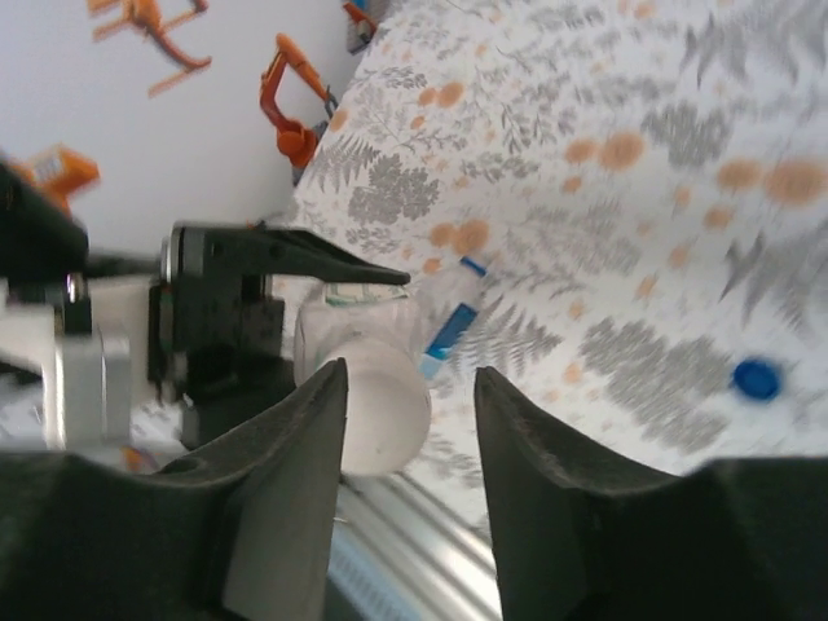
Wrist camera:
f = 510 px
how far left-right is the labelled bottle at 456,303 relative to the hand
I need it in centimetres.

right 4.3 cm

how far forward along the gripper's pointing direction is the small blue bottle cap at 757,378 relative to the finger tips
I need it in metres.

0.115 m

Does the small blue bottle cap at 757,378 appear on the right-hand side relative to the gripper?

yes

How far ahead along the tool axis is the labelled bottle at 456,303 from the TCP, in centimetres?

27.6 cm

